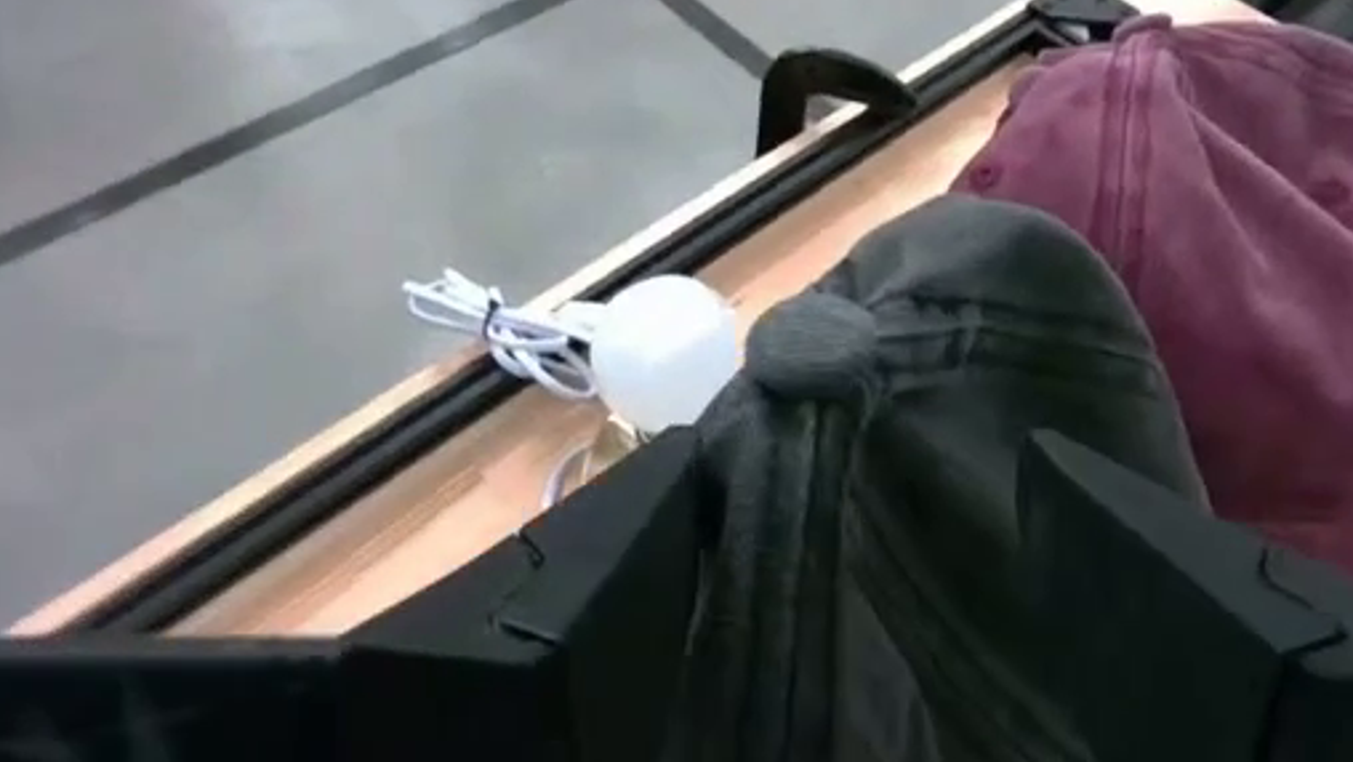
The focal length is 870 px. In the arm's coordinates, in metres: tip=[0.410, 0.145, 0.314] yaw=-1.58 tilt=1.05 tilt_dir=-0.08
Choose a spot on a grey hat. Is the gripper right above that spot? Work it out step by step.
Grey hat: at (965, 339)
Where the gripper would land: (862, 482)
Gap right in the image ≈ 0.019 m
Gap up in the image ≈ 0.028 m
Image right, in the arm's axes = (cos(yaw), sin(yaw)) = (cos(-1.58), sin(-1.58)) = (-0.009, -1.000)
Image up, in the arm's axes = (-sin(yaw), cos(yaw)) = (1.000, -0.009)
Move = gap right × image right + gap up × image up = 0.019 × (-0.009, -1.000) + 0.028 × (1.000, -0.009) = (0.028, -0.019) m
Goal = tip + move = (0.410, 0.145) + (0.028, -0.019) = (0.438, 0.126) m
Distance to move = √(0.028² + (-0.019)²) = 0.034 m
Lined up (within 0.02 m)? 0.034 ≥ 0.02, so no
